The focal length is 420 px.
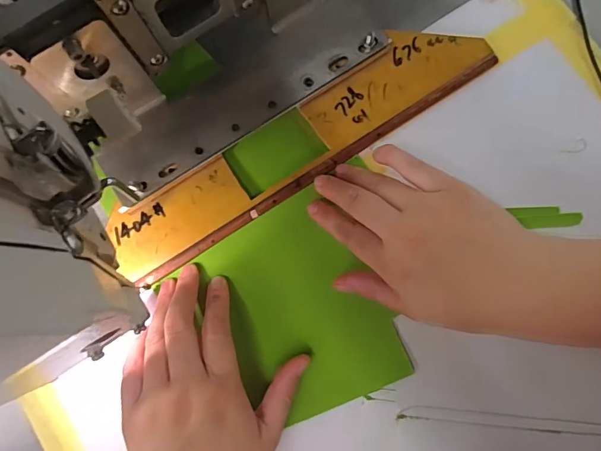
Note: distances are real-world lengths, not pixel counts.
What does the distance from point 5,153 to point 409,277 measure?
0.632 feet

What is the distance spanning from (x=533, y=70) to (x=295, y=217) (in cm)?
20.2

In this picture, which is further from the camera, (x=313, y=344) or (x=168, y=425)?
(x=313, y=344)

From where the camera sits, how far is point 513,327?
228 mm

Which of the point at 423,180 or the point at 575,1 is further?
the point at 575,1

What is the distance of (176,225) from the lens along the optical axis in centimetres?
29.9

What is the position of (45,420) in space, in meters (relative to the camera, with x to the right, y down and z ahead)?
(-0.173, 0.133, 0.288)

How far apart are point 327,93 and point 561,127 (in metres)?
0.168

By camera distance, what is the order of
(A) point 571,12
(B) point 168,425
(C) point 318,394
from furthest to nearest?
(A) point 571,12 → (C) point 318,394 → (B) point 168,425

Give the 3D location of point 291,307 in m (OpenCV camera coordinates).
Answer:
(-0.006, 0.057, 0.293)

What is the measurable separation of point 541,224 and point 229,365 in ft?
0.755

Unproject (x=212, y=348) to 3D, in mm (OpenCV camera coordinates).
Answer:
(-54, 75, 258)

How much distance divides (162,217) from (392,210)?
0.527ft

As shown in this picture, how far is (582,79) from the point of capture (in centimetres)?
30.4

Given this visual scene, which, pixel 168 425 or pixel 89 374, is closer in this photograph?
pixel 168 425

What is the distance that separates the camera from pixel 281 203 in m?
0.300

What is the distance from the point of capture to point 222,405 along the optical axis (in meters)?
0.248

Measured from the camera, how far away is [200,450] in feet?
0.783

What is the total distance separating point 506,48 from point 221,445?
1.083 feet

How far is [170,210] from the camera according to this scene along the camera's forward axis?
0.300 meters

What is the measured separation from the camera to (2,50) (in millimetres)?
210

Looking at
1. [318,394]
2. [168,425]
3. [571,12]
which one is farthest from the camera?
[571,12]

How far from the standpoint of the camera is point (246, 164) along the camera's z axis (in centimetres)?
30.9
